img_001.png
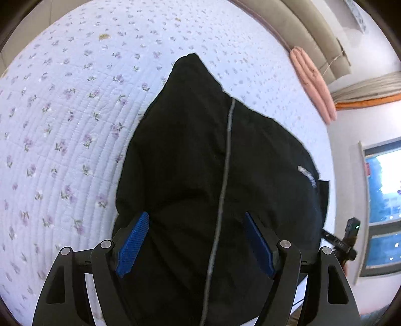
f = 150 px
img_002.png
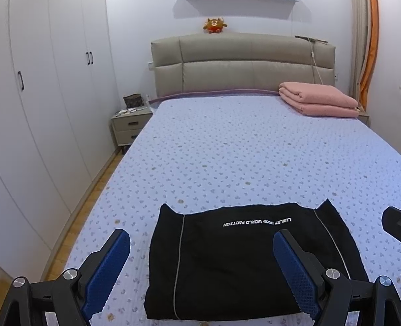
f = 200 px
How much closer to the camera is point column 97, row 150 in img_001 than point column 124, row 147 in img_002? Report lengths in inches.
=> 81.3 in
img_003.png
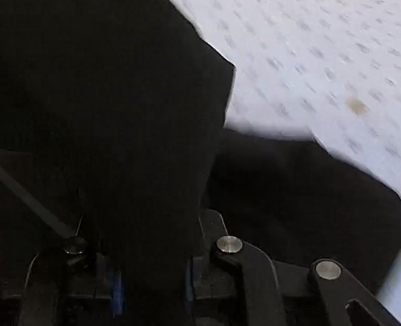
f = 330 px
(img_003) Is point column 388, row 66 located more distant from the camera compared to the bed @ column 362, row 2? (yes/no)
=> no
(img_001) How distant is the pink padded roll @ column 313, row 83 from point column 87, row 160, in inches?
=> about 52.3 in
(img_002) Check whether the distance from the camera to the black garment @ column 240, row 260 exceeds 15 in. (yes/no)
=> yes
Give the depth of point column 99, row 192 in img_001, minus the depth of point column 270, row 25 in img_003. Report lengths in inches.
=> -11.7 in
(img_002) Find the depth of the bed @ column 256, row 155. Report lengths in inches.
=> about 38.1 in
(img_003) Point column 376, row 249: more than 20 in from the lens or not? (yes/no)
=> no
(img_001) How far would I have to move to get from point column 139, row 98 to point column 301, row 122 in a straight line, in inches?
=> about 25.3 in
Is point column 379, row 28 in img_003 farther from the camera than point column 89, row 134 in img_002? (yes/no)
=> no
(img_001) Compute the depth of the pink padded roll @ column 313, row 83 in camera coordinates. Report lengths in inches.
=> about 30.4 in
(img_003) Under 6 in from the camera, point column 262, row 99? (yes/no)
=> no
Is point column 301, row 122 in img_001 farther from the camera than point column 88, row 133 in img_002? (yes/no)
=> no
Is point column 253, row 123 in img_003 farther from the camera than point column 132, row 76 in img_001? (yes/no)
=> yes
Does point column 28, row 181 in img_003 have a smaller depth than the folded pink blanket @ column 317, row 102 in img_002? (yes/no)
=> yes
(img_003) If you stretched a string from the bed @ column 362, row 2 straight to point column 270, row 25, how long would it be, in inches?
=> about 7.0 in
